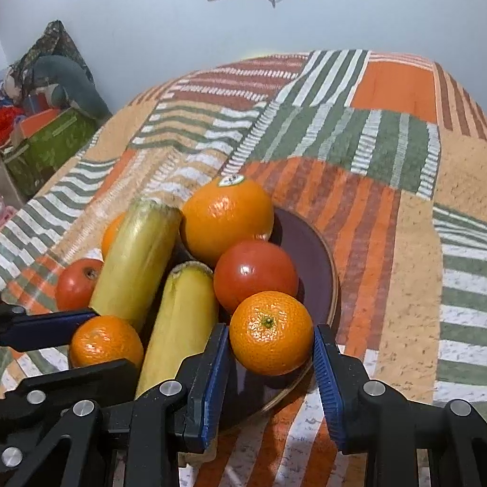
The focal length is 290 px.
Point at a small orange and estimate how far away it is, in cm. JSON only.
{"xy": [270, 325], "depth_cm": 10.4}
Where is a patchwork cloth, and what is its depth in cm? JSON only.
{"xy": [431, 221], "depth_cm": 23.4}
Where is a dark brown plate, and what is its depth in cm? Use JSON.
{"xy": [252, 394], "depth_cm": 12.7}
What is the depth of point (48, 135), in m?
1.020
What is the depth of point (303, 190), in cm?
25.8
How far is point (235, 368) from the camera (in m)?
0.142
